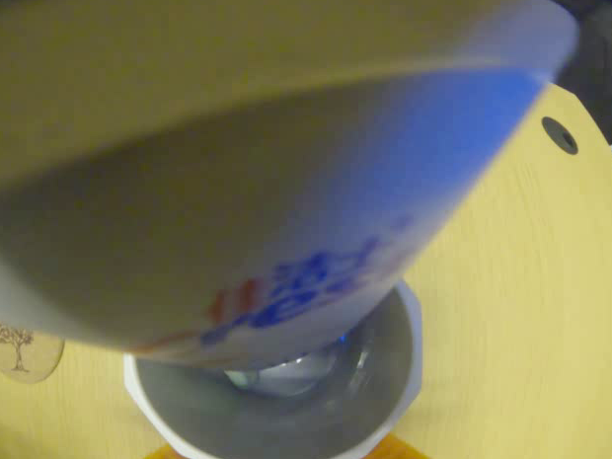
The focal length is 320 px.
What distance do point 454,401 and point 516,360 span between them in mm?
56

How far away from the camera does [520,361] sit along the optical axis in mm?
160

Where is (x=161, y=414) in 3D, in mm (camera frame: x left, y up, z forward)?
(36, -51, 61)

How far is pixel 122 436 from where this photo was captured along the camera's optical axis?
0.409ft

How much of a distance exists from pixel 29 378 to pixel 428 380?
0.26m

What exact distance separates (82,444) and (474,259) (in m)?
0.29

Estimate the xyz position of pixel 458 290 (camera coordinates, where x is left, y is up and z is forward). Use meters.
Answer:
(-0.093, -0.039, 0.174)

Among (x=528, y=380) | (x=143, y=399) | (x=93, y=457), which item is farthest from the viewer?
(x=528, y=380)

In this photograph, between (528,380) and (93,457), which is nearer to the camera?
(93,457)

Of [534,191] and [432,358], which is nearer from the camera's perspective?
[432,358]

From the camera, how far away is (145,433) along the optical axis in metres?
0.13

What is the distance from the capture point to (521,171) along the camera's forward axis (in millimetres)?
216

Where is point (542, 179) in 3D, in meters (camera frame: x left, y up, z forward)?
(-0.204, 0.059, 0.217)

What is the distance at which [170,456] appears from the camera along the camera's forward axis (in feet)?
0.22

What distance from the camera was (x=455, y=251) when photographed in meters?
0.18

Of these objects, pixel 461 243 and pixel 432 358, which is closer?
pixel 432 358

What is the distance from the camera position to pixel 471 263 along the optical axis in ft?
0.59

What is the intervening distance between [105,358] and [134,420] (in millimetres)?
46

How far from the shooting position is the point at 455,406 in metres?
0.15

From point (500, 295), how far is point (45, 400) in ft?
1.02

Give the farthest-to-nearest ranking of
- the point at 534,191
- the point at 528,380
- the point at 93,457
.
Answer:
1. the point at 534,191
2. the point at 528,380
3. the point at 93,457

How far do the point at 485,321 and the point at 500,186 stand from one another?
11.4 cm

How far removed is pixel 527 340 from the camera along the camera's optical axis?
0.543 feet
